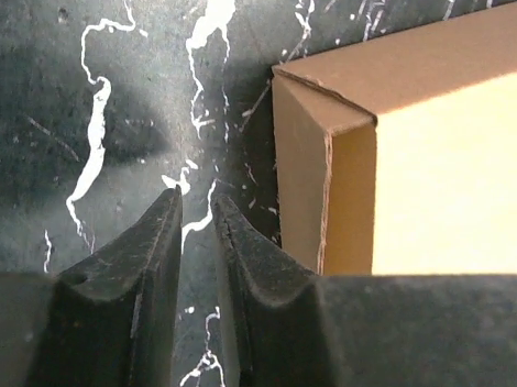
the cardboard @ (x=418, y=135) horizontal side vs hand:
right
